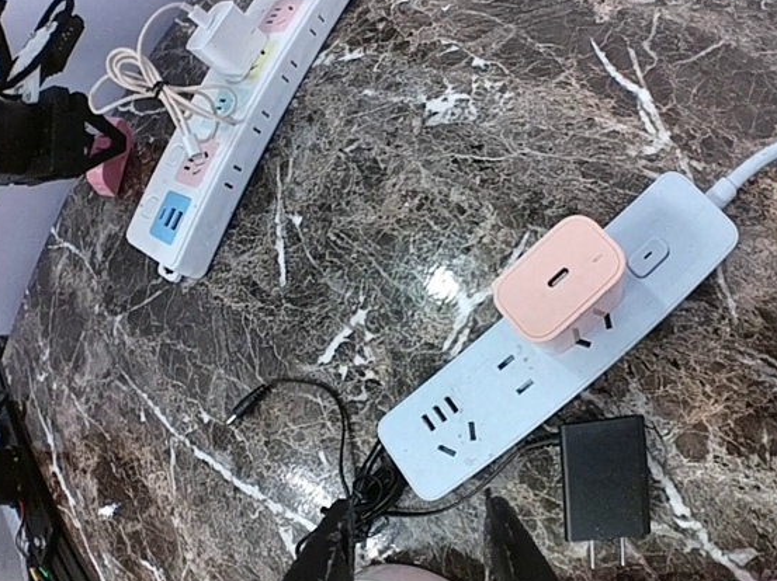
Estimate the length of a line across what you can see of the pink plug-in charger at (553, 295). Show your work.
Real span ≈ 4.2 cm
Endpoints: (517, 329), (613, 241)
Span in pixels = √((613 - 517)² + (329 - 241)²) = 130 px
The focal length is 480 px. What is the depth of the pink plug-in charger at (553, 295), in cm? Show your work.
Depth = focal length · real span / span in pixels = 480 · 4.2 / 130 = 15.5 cm
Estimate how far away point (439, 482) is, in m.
0.187
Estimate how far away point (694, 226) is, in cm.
17.1
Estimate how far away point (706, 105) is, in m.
0.206
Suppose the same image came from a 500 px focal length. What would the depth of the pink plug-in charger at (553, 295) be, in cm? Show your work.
Depth = focal length · real span / span in pixels = 500 · 4.2 / 130 = 16.2 cm
